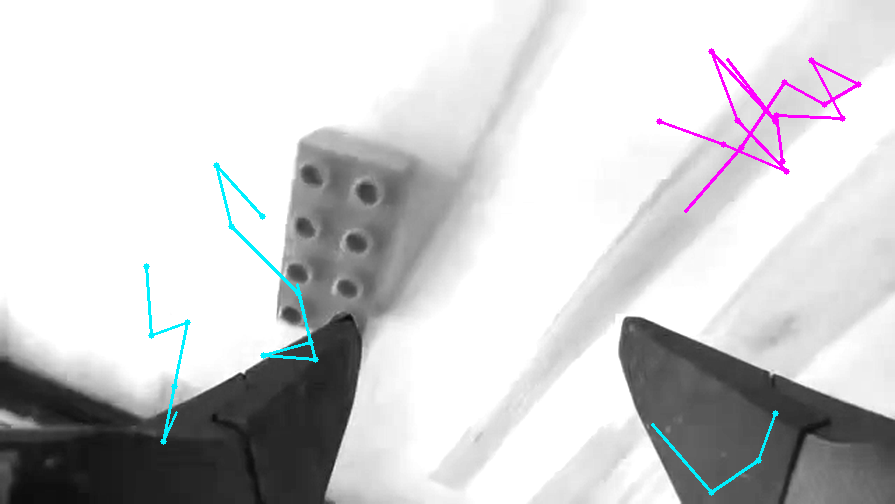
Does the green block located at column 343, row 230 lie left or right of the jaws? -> Left for the green block located at column 343, row 230.
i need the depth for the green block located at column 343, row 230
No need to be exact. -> Approximately 5 in.
